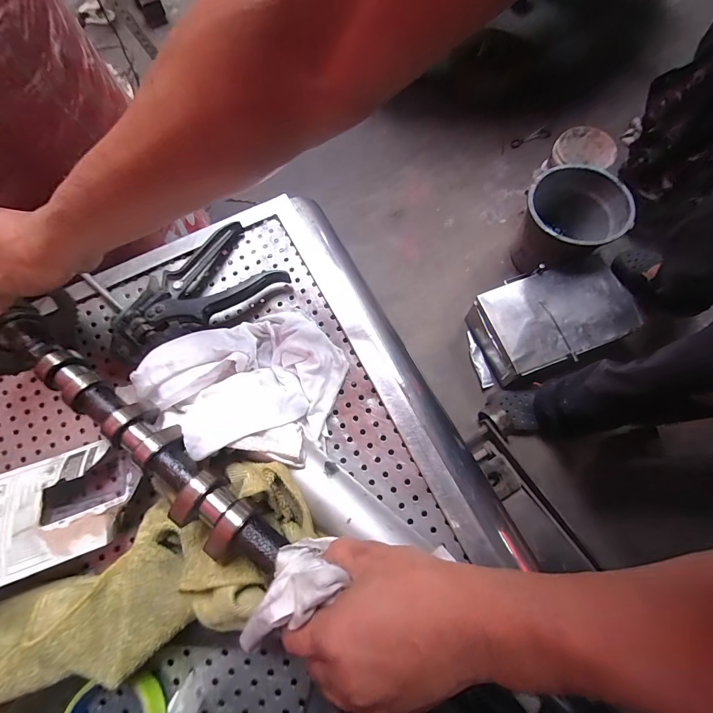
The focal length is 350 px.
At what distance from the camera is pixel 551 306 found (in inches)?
38.42

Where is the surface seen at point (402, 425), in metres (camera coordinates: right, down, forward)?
(0.048, 0.072, 0.365)

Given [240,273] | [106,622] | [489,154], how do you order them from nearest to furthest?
[106,622]
[240,273]
[489,154]

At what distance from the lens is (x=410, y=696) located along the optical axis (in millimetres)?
192

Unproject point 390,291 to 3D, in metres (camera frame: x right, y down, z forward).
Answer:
(0.112, -0.214, 1.150)

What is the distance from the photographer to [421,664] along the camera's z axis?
19.0cm

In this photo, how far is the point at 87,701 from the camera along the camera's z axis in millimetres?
317

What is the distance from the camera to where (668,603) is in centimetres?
17.8

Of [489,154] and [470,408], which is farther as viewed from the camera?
[489,154]

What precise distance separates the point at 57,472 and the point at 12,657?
5.66 inches

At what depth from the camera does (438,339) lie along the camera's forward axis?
110.5 cm

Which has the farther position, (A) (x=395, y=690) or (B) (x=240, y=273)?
(B) (x=240, y=273)

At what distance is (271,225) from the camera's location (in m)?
0.455

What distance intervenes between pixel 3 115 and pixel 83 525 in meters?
0.432

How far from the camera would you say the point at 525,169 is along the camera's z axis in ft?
4.303

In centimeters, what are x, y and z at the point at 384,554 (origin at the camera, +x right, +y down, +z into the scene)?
(1.8, 13.0, 23.1)

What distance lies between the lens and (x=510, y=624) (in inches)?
7.20

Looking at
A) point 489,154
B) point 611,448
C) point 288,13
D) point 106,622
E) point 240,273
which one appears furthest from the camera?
point 489,154

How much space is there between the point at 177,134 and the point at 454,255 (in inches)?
44.17

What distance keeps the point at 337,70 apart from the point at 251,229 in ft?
0.921

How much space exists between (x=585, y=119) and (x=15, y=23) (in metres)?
1.754

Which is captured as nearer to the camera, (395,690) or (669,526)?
(395,690)

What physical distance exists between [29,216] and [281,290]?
227 millimetres
